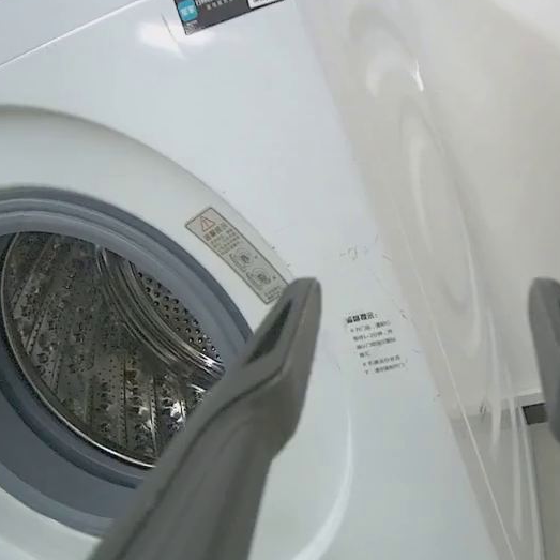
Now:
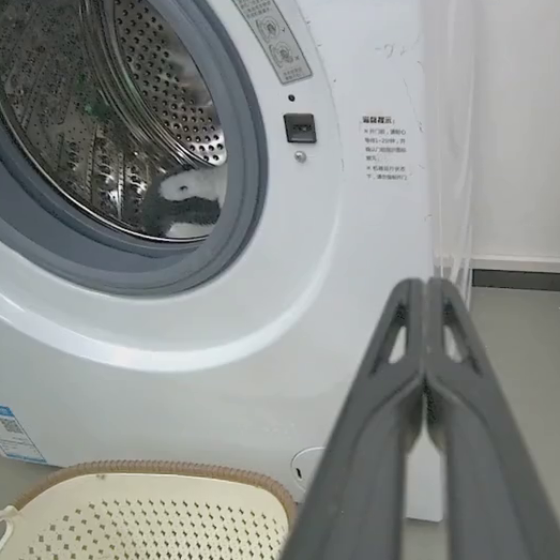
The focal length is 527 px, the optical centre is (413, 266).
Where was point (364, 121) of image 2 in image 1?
[348, 322]
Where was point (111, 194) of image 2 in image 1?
[146, 425]
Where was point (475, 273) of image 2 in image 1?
[527, 410]
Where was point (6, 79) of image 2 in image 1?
[34, 342]
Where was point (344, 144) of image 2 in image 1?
[334, 347]
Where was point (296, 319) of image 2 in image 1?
[332, 533]
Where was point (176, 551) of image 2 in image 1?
out of view
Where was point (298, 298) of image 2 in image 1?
[330, 507]
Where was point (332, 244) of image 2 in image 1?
[349, 446]
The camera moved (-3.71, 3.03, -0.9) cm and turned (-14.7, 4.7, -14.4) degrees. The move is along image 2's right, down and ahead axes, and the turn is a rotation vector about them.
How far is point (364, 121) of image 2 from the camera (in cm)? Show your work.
Same point in image 1: (348, 322)
Lens distortion: small
Without the rotation = (348, 322) rotated by (14.7, -4.7, 14.4) degrees = (308, 163)
Disparity in x = 308 - 364 = -56 px
Pixels from centre = 308 - 413 = -105 px
Depth = (focal length × move right - pixels from centre × move ahead) / disparity = (527 × (-3.71) - (-105) × (-0.9)) / (-56) = (-1955.17 - 94.5) / (-56) = -2049.67 / (-56) = 36.6 cm
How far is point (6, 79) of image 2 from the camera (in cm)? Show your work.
Same point in image 1: (34, 342)
Lens distortion: too large to triangulate
Estimated depth ≈ 53.0 cm
